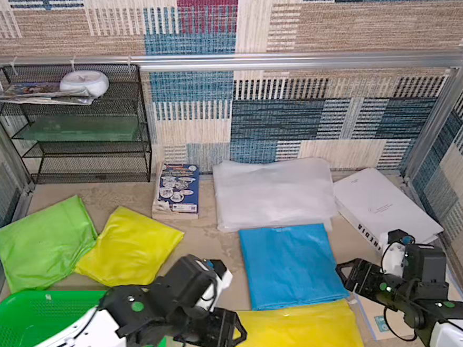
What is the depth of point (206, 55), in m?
0.965
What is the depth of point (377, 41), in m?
0.946
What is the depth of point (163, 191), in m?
1.150
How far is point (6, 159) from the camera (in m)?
1.158
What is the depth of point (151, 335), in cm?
52.9
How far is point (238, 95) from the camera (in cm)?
106.1
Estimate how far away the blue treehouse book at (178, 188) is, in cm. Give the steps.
Real span ≈ 12.3 cm
Endpoints: (157, 188), (199, 188)
Span in pixels = 199 − 157 = 42 px
Focal length ≈ 400 px
Depth = focal length × real span ÷ span in pixels = 400 × 12.3 ÷ 42 = 117.1 cm
